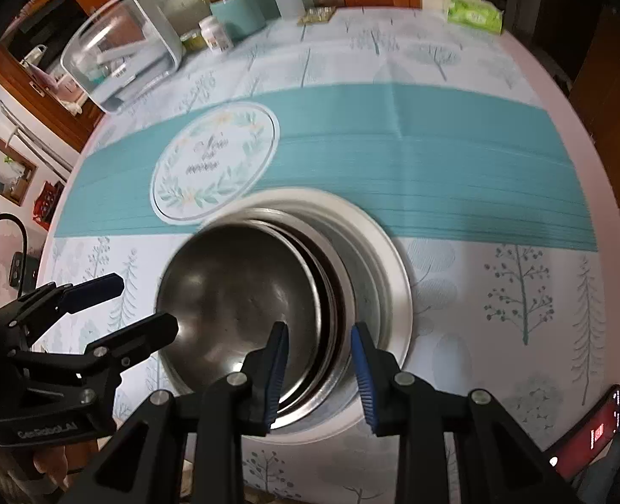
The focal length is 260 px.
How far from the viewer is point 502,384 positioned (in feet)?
0.509

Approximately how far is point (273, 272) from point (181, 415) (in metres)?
0.093

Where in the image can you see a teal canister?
[237,13]

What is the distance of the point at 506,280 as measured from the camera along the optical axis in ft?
0.601

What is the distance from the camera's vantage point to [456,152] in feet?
0.769

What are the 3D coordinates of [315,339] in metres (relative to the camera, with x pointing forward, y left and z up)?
(0.128, -0.003, -0.044)

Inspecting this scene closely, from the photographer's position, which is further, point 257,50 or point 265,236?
point 257,50

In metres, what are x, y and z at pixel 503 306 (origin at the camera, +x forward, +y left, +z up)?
(0.178, -0.168, -0.046)

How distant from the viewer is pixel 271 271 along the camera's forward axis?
0.144 m

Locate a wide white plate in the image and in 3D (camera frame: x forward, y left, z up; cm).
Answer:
[397, 284], at (19.4, -6.8, -2.5)

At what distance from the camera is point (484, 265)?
0.634 ft

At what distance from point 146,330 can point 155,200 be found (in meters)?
0.269

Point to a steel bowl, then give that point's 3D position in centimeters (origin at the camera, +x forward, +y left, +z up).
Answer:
(242, 301), at (14.9, 4.0, -2.9)

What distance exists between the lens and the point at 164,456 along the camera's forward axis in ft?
0.144

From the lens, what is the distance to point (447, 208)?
0.218m

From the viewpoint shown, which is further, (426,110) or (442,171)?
(426,110)

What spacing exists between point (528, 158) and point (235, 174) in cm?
35.3

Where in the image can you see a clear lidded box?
[123,54]

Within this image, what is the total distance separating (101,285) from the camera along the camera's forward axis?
0.147m

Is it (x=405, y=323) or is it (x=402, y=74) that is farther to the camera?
(x=402, y=74)

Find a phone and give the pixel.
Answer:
(590, 428)

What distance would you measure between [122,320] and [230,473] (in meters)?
0.320
